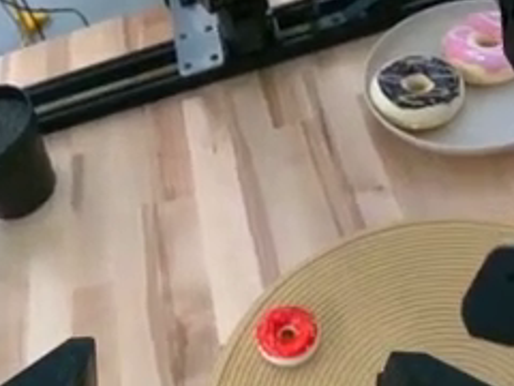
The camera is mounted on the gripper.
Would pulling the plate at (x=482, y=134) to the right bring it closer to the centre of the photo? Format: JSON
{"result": "no"}
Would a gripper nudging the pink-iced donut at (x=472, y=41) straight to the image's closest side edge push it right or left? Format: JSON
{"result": "right"}
